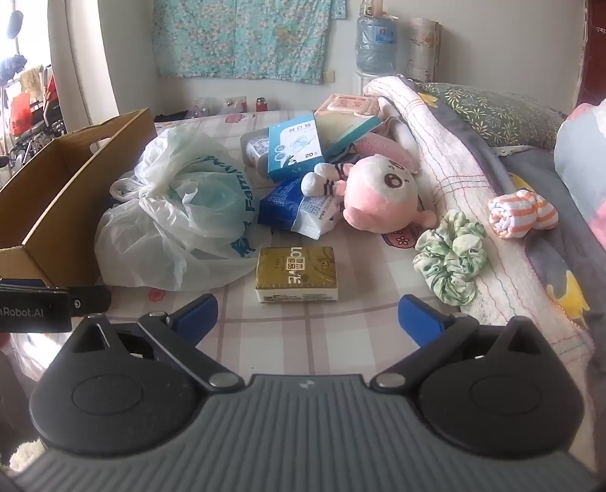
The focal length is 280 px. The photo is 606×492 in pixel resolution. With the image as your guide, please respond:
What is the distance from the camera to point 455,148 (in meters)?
0.376

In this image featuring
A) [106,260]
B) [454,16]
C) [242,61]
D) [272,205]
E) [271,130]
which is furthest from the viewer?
[242,61]

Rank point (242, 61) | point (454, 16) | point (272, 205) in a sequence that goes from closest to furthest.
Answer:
1. point (272, 205)
2. point (454, 16)
3. point (242, 61)

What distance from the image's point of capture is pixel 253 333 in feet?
0.781

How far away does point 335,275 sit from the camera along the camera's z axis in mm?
253

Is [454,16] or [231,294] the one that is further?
[454,16]

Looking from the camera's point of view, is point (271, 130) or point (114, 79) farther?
point (114, 79)

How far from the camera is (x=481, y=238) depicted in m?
0.235

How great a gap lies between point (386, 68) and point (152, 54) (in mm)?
1729

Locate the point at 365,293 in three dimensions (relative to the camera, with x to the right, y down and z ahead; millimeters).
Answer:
(56, 58, 268)

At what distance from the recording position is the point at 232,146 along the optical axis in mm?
538

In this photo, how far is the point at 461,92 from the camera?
1.665 feet

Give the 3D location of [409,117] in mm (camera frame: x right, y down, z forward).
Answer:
(190, -218, 478)

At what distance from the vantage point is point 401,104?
521 mm

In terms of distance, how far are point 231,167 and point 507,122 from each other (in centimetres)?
53.9

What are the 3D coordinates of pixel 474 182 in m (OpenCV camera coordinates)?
(0.215, -0.066, 0.320)

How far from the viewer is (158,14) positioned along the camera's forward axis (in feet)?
4.811

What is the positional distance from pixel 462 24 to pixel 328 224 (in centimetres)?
195.9

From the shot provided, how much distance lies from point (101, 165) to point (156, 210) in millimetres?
164

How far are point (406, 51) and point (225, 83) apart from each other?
4.535ft

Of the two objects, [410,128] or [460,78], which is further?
[460,78]

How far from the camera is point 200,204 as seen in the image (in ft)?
0.880

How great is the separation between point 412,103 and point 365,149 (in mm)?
191
